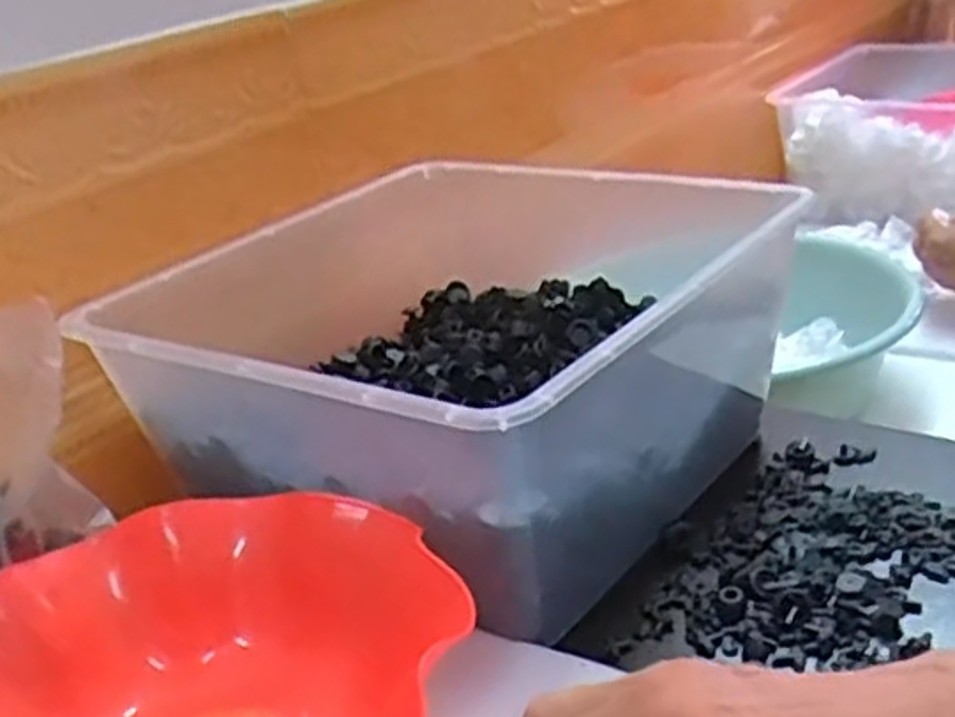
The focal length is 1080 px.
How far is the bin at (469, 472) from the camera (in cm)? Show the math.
Edges: (63, 331), (768, 389)
Real span ~ 40.0 cm
Apparent span = sqrt((768 - 63)**2 + (389 - 331)**2) = 707 px
Depth = focal length * real span / apparent span = 1080 * 40.0 / 707 = 61.1 cm
